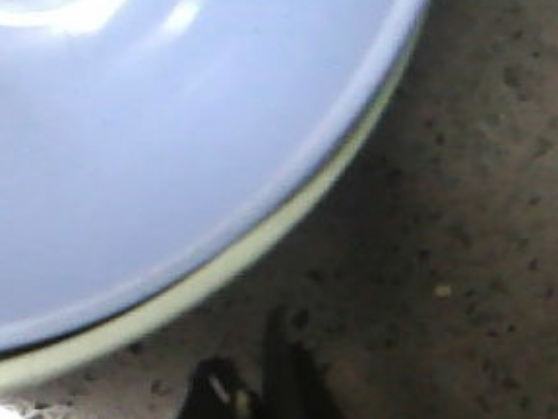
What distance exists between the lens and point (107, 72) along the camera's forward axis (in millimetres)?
139

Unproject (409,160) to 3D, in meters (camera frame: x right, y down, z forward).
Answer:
(0.022, -0.008, 0.157)

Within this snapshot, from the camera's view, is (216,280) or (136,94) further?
(136,94)

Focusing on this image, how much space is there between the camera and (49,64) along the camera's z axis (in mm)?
142

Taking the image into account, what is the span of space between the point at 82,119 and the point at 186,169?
27 millimetres

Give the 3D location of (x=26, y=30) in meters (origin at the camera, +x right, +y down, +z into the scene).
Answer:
(-0.039, -0.028, 0.146)

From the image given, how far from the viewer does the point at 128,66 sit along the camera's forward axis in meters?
0.14

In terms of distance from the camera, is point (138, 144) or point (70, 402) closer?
point (138, 144)

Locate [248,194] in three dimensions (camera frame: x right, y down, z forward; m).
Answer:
(-0.003, -0.002, 0.100)

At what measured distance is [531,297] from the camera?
15.2 cm

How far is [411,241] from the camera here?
6.07 inches

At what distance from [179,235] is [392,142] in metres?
0.06

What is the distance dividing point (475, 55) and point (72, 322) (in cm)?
9.2

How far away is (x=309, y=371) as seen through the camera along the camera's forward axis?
0.361 feet

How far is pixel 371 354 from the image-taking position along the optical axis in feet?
0.49

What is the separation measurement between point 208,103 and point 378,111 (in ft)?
0.09

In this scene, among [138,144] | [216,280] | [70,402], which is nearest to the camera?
[216,280]

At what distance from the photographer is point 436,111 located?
0.522ft

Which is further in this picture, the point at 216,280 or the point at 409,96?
the point at 409,96

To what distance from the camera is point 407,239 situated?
154mm

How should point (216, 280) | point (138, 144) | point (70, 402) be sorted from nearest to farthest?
point (216, 280)
point (138, 144)
point (70, 402)

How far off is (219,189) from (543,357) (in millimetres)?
70
